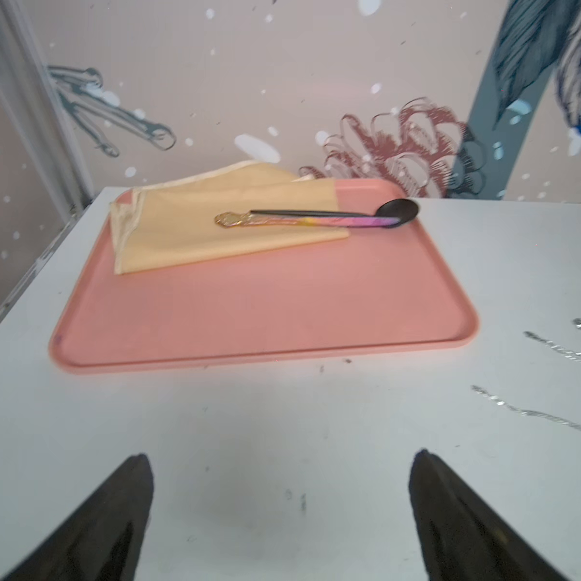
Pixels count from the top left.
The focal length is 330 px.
What's the z-distance of the spoon at (320, 219) from the camera in millimeters? Return JSON.
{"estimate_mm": 401}
From the fingertips, how far forward (along the gripper axis) is the folded beige cloth at (219, 240) in millimeters? Return JSON.
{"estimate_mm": 289}
Which side of the fingers is the spoon at (320, 219) on, and how far over in millimeters? Return JSON. Use signs: + is right.
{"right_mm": 50}
Is the gripper to the left of the folded beige cloth at (219, 240) in the image? Return JSON.
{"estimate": false}
